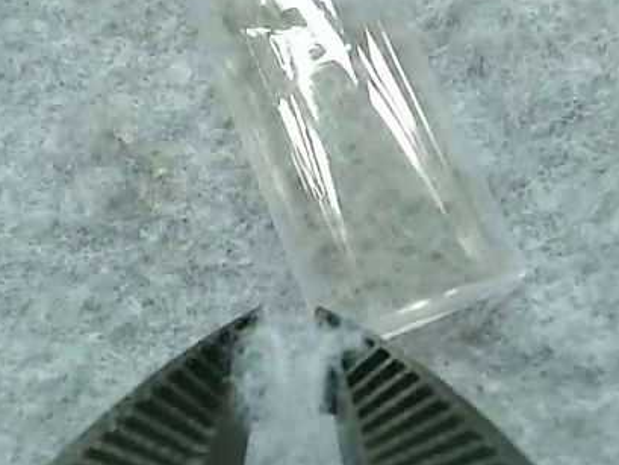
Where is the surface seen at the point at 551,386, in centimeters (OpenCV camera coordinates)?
(5.2, 3.3, 14.8)

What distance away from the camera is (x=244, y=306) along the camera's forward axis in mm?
157

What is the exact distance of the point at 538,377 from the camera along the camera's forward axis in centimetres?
14.9

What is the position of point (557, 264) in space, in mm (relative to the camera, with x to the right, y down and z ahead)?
(55, 7, 153)

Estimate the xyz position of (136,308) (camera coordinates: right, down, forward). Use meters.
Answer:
(-0.040, 0.018, 0.159)

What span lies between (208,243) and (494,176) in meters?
0.07

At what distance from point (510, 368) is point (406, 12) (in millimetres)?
88

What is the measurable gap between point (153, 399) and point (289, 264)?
0.06 metres

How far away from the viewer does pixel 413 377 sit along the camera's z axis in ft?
0.36

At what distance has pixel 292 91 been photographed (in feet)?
0.55

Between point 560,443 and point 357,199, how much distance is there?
0.07 m

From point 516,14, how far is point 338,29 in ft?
0.14

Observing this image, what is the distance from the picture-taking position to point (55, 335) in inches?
6.27

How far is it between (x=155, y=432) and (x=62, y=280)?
74 mm

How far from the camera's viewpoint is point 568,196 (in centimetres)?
15.6

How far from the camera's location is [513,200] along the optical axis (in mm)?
157

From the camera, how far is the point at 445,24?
0.17 m

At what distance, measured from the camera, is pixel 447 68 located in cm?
16.4
